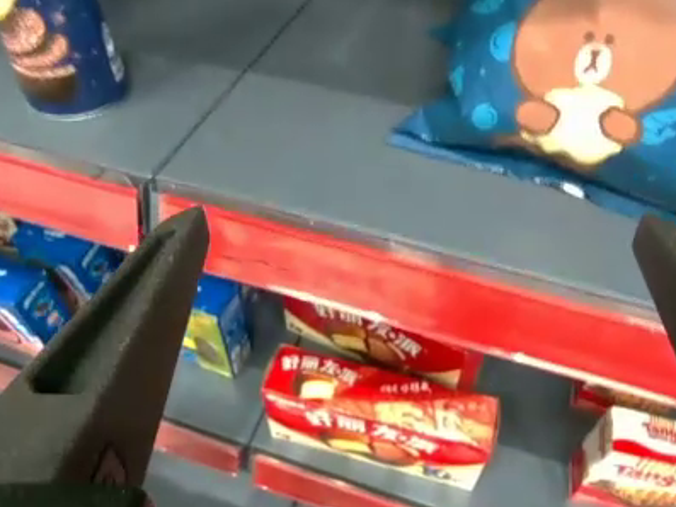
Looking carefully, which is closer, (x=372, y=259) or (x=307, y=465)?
(x=372, y=259)

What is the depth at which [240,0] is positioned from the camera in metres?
0.49

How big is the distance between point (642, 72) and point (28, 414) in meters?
0.32

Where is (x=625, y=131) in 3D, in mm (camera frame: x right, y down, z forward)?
(165, -70, 307)

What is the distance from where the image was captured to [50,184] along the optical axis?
360 mm

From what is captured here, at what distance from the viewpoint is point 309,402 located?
0.57 m

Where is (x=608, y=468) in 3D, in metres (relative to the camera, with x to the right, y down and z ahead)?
(0.264, 0.210, 0.528)

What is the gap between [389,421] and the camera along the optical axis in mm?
552

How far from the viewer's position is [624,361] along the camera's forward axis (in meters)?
0.28

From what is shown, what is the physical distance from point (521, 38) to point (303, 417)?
430 mm

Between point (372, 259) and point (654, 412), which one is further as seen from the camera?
point (654, 412)

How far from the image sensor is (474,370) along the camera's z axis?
621 mm

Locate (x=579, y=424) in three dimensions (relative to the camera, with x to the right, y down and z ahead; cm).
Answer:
(28.5, 20.2, 64.1)

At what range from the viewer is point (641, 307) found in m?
0.28

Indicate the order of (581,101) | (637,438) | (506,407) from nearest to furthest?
(581,101) < (637,438) < (506,407)

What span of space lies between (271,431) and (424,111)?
17.16 inches

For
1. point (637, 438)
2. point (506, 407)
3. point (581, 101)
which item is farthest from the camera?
point (506, 407)

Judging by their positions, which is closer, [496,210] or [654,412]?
[496,210]

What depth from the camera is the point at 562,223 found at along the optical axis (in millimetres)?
315

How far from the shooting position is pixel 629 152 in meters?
0.31

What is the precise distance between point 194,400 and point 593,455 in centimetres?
44.5

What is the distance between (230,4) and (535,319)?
0.37 metres

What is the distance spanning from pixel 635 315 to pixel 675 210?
3.70 inches
